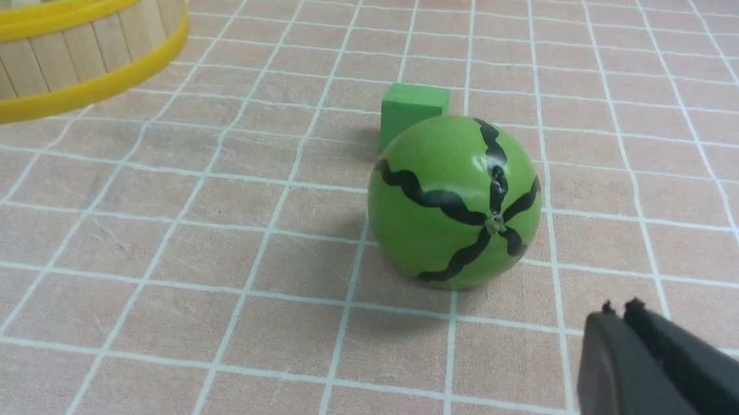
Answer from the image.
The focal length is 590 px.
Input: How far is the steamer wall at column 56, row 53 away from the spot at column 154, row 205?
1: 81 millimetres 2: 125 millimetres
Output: 2
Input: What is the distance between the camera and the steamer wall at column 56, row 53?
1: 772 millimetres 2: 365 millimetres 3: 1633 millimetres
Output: 2
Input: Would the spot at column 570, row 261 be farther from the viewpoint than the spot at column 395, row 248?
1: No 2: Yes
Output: 2
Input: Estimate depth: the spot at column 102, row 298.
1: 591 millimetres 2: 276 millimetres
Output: 2
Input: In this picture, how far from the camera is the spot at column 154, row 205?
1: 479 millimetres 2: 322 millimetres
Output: 2
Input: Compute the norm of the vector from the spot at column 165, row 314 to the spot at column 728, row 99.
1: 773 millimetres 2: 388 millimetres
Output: 2
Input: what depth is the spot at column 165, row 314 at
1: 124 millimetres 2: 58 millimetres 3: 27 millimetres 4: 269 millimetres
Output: 4
